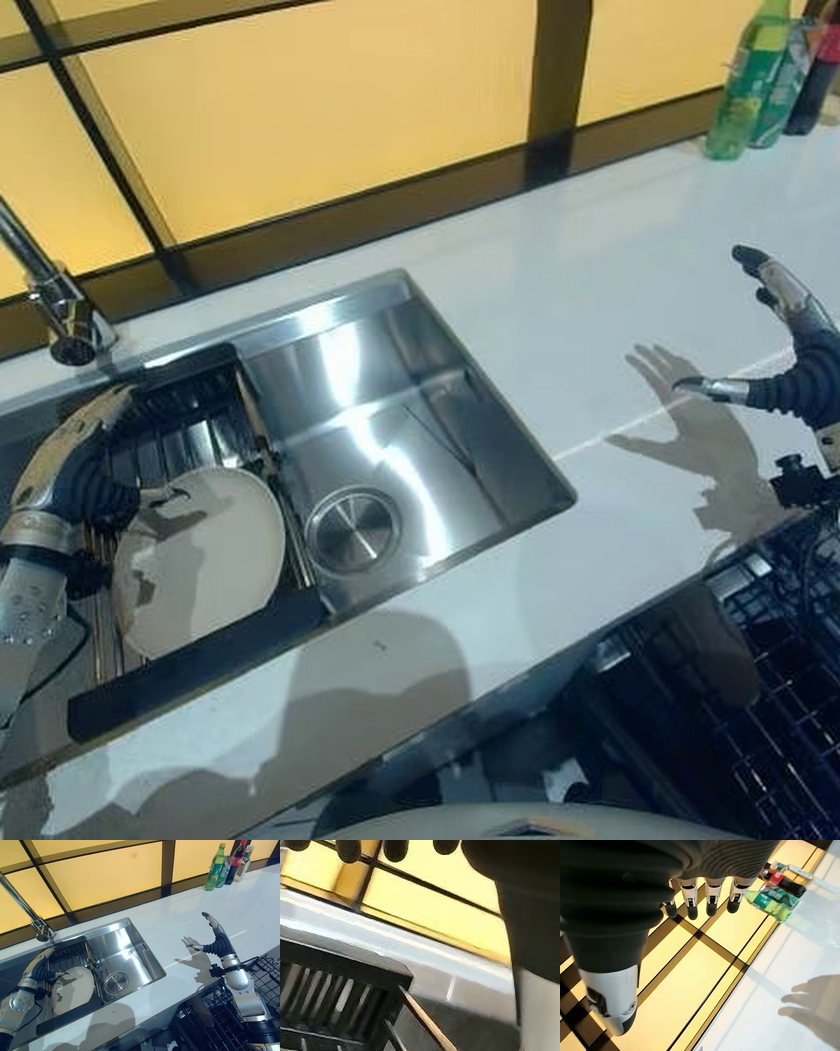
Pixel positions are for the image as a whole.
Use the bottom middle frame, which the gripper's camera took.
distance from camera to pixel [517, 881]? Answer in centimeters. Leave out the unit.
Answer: 6.2
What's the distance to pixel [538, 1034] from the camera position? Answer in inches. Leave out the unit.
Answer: 3.4
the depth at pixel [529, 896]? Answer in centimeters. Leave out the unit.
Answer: 6.3
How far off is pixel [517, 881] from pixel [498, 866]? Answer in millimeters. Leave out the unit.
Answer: 4
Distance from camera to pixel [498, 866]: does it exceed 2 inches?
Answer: yes
